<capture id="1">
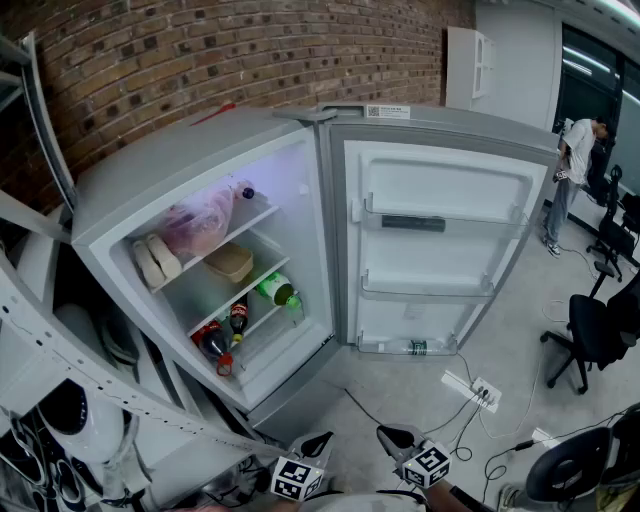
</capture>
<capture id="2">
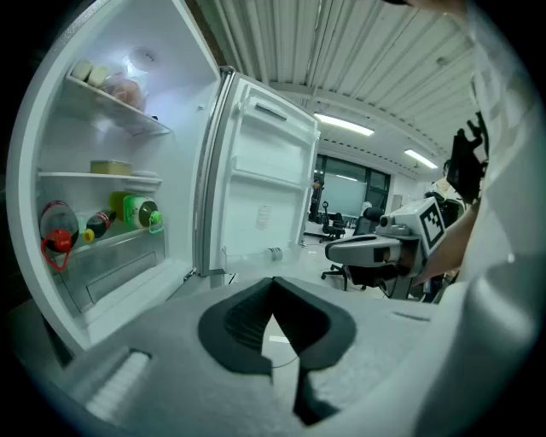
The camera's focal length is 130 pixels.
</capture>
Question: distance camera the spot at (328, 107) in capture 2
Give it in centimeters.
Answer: ~188.1 cm

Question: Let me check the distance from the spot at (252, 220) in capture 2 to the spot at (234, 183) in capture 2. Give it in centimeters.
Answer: ~16.3 cm

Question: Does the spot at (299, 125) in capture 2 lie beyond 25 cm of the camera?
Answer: Yes

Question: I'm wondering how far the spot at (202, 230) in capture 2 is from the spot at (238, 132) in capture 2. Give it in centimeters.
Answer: ~35.3 cm

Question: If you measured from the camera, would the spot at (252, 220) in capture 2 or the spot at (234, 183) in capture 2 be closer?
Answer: The spot at (234, 183) in capture 2

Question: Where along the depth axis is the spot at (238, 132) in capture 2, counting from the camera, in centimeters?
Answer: ~37.5 cm

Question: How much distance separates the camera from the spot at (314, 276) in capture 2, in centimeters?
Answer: ~173.9 cm

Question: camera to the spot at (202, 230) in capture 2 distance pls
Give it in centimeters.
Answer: ~41.4 cm

